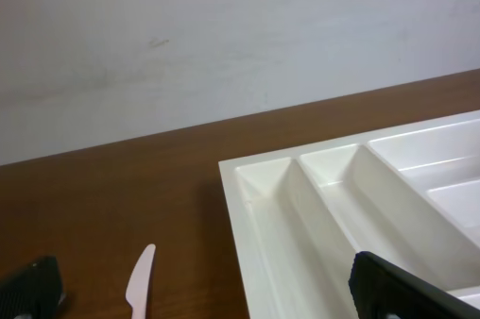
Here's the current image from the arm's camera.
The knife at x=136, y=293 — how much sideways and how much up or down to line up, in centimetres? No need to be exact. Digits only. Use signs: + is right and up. (-7, -18)
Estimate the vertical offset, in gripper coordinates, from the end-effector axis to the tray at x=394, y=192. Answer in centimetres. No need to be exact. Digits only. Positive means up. -9
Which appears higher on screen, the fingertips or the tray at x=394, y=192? the tray at x=394, y=192
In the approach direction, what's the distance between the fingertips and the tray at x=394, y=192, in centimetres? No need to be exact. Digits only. 20
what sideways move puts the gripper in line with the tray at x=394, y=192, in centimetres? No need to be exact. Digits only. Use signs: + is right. 19
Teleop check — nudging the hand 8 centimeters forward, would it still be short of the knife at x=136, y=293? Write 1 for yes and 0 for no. 1
